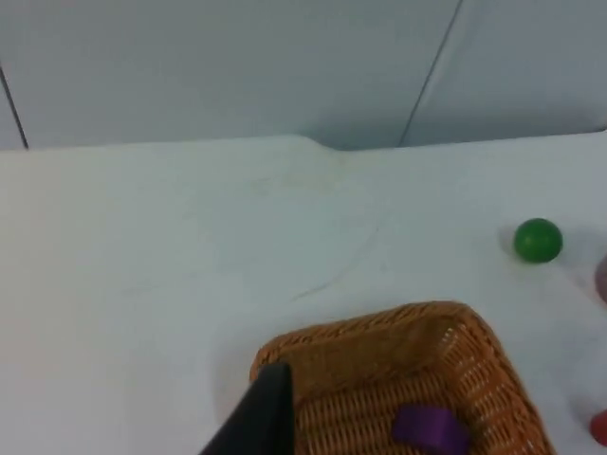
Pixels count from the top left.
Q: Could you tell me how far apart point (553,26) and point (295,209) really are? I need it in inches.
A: 13.1 in
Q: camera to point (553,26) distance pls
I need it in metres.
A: 0.616 m
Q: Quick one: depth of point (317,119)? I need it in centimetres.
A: 65.3 cm
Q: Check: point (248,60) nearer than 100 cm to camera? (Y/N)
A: Y
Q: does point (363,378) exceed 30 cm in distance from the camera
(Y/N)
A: Y
